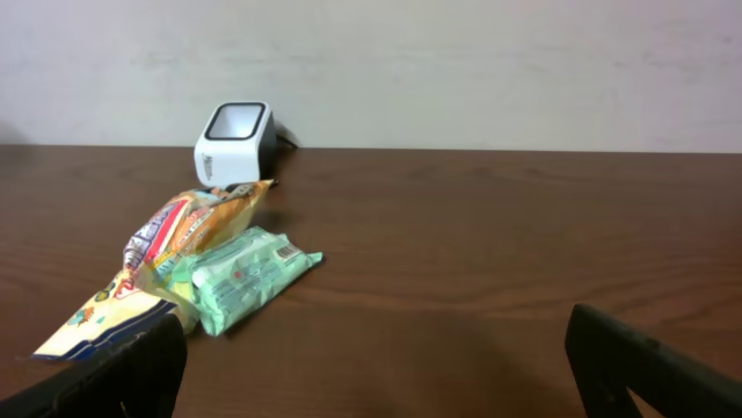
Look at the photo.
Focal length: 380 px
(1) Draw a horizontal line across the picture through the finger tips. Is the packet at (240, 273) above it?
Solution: yes
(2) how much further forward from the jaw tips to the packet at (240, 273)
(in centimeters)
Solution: 18.9
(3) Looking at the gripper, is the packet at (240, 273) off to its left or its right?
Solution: left
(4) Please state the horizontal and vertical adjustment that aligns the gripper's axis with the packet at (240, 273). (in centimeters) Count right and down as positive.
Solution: -10.7, 10.8
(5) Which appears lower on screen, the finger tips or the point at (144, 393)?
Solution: the point at (144, 393)
